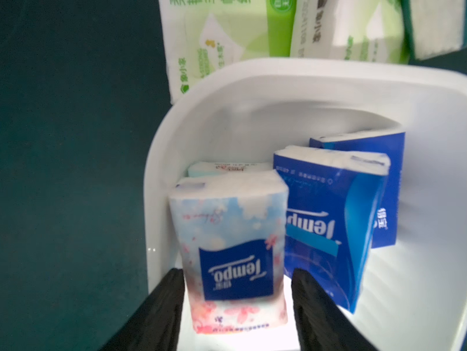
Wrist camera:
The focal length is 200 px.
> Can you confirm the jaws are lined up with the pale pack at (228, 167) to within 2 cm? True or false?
false
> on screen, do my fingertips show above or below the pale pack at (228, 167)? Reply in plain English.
The fingertips appear below the pale pack at (228, 167) in the picture.
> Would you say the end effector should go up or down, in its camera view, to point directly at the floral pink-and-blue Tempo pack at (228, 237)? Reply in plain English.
Per the wrist feed, pointing the jaws at the floral pink-and-blue Tempo pack at (228, 237) needs a move up.
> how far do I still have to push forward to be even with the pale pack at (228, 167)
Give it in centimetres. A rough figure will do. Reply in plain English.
Depth-wise, along the approach, the pale pack at (228, 167) lies in front of the fingers by 4 cm.
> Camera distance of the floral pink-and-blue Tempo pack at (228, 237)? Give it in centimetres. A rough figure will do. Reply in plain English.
The depth of the floral pink-and-blue Tempo pack at (228, 237) is 8 cm.
